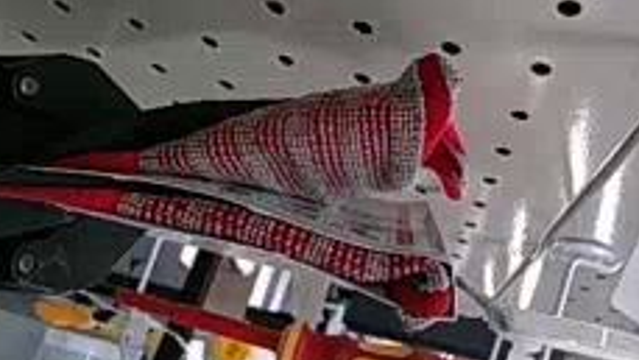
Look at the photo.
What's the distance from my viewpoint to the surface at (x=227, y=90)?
Approx. 258 mm
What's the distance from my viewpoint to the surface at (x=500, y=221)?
Approx. 302 mm
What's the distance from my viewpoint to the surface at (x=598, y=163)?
Approx. 222 mm
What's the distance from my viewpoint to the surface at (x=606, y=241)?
Approx. 281 mm
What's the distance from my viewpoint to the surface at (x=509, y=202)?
Approx. 278 mm
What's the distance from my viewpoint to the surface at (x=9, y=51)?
Approx. 286 mm
